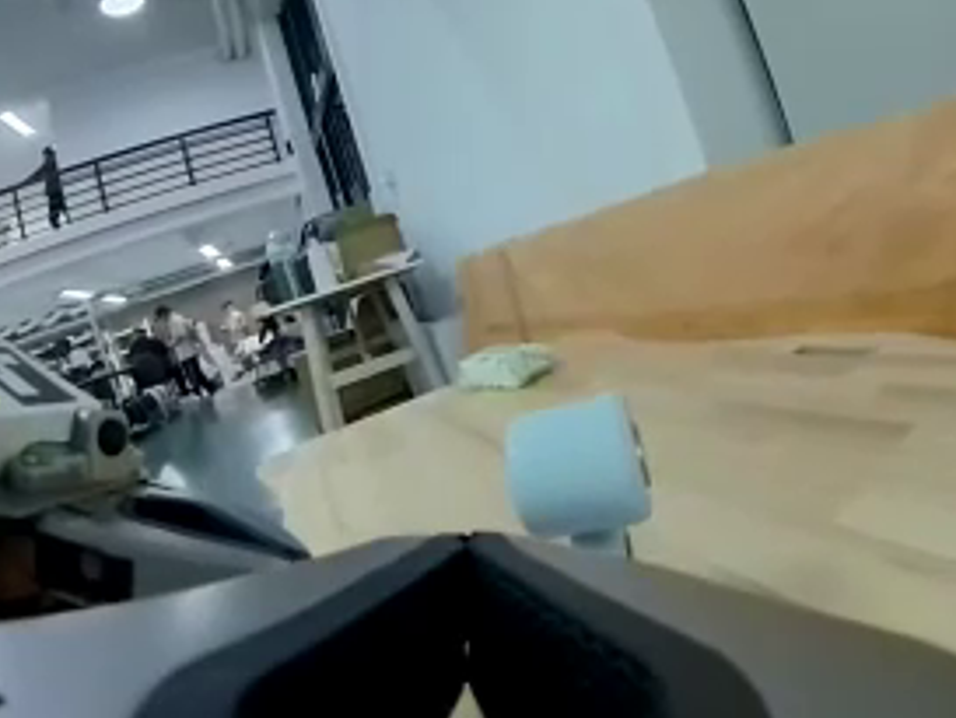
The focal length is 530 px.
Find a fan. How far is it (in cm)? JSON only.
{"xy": [583, 464], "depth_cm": 21.0}
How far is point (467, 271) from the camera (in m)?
1.815
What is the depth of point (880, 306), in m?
0.578
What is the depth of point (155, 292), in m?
5.119
